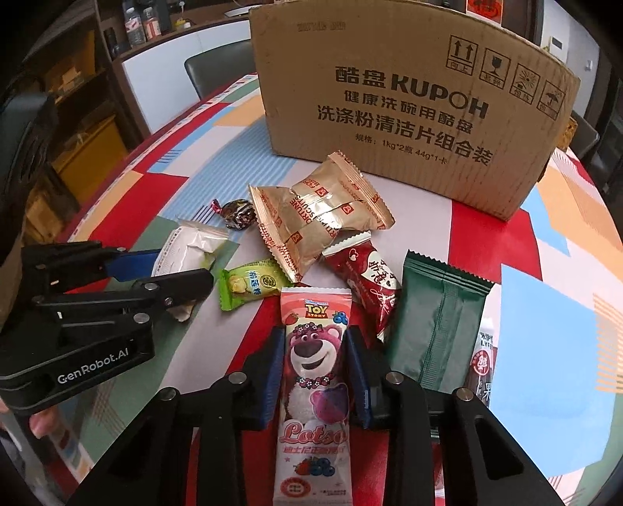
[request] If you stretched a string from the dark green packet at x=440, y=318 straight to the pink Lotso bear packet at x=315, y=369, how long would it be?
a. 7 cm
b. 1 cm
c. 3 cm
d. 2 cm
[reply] a.
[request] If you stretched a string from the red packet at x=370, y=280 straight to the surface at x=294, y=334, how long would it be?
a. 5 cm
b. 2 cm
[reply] a.
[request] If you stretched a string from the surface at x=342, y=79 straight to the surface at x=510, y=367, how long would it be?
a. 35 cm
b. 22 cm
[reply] b.
